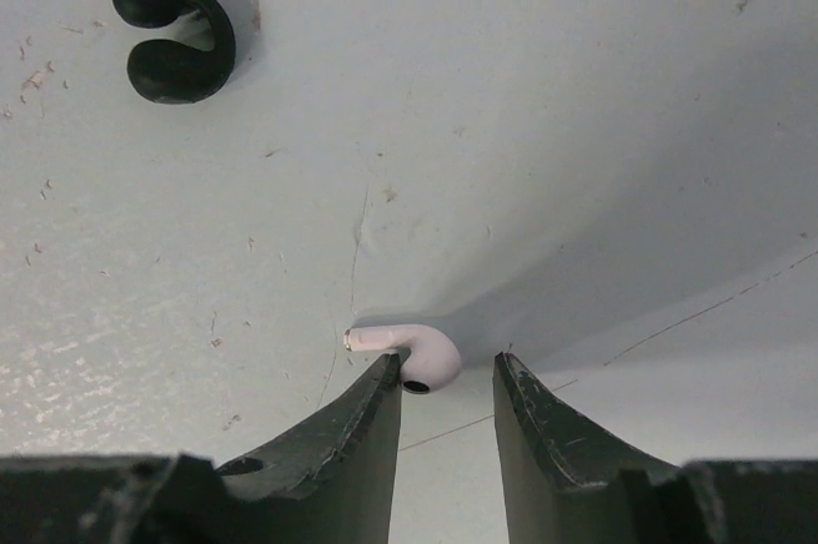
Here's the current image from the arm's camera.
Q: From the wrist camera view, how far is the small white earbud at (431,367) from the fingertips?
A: 0.5 cm.
